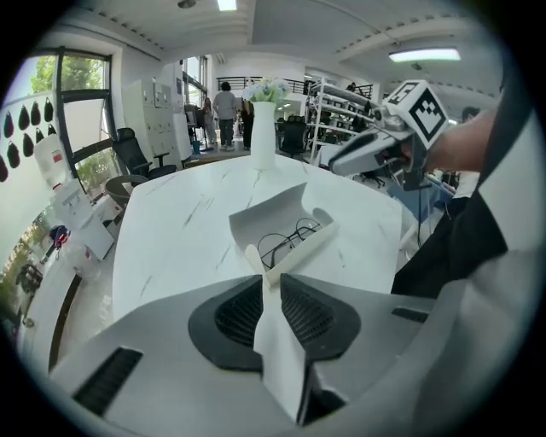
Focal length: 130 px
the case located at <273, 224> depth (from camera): 22.2 cm
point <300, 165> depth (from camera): 54.6 cm
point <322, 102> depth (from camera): 207.9 cm
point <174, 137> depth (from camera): 204.9 cm
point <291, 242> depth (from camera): 18.7 cm
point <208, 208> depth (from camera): 26.5 cm
